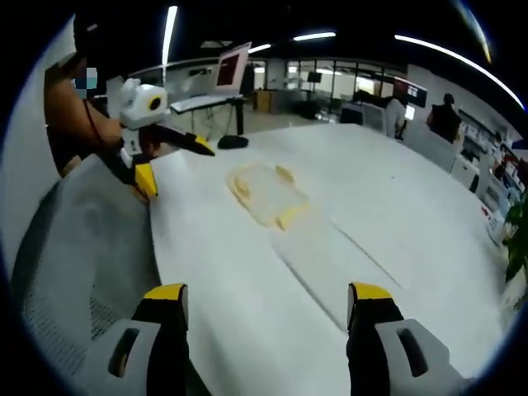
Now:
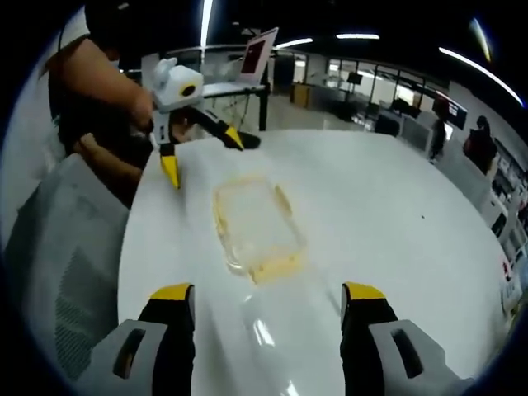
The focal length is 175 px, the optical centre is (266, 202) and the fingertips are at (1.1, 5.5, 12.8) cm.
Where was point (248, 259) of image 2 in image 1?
[271, 214]
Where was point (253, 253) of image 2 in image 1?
[274, 211]
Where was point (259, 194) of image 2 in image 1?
[263, 174]
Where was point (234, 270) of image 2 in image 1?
[263, 223]
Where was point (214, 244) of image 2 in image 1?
[239, 212]
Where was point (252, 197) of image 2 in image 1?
[258, 177]
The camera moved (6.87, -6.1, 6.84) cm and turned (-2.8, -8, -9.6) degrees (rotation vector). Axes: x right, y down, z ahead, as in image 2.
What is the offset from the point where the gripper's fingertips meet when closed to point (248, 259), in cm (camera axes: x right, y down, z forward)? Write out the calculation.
In image 1: (271, 214)
Lens distortion: small
Corrected for the turn = (271, 214) rotated by (2.8, 8, 9.6) degrees = (294, 208)
Parallax in y = 208 − 259 = -51 px
Pixels from centre = 208 − 202 = 6 px
Depth = (focal length × move down − pixels from centre × move ahead) ÷ parallax = (175 × (-6.1) − 6 × 6.84) ÷ (-51) = (-1067.5 − 41.04) ÷ (-51) = -1108.54 ÷ (-51) = 21.7 cm
Right of the camera ≈ -2.4 cm
Down from the camera ≈ 7.4 cm
From the fingertips = (right, down, depth) − fingertips = (-2.4, 7.4, 21.7) − (1.1, 5.5, 12.8) = (-3.5, 1.9, 8.9) cm
Would the fingertips close on that exact spot? no
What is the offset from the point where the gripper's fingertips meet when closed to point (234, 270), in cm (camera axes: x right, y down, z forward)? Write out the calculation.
In image 1: (263, 223)
Lens distortion: too large to triangulate
Depth by eye ≈ 20.1 cm
Right of the camera ≈ -4.0 cm
Down from the camera ≈ 8.3 cm
From the fingertips = (right, down, depth) − fingertips = (-4.0, 8.3, 20.1) − (1.1, 5.5, 12.8) = (-5.1, 2.8, 7.3) cm
Would the fingertips close on that exact spot? no
